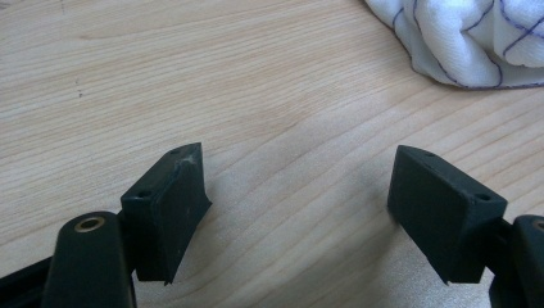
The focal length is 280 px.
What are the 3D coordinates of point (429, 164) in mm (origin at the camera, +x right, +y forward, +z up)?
(42, 75, -3)

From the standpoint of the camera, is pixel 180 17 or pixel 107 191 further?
pixel 180 17

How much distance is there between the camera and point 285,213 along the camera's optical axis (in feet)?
0.331

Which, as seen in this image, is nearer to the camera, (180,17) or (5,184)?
(5,184)

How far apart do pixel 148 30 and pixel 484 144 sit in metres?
0.169

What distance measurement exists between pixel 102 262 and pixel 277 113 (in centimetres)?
8.7

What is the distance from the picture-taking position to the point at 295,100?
0.125 meters

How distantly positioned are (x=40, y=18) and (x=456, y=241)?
21.3cm

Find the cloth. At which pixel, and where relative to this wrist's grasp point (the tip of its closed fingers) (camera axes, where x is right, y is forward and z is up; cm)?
[475, 37], offset (7.5, 0.2, 5.6)

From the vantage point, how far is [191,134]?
0.117 m

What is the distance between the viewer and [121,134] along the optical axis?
0.117 meters

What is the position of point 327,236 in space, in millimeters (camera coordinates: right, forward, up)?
(19, 97, -29)

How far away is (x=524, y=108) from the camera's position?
123 millimetres

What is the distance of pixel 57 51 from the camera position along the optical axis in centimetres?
13.9

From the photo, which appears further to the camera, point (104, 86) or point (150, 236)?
point (104, 86)

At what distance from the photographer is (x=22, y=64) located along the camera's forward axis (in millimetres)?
135

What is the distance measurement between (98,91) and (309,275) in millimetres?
121

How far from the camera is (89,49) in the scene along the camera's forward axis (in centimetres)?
14.0
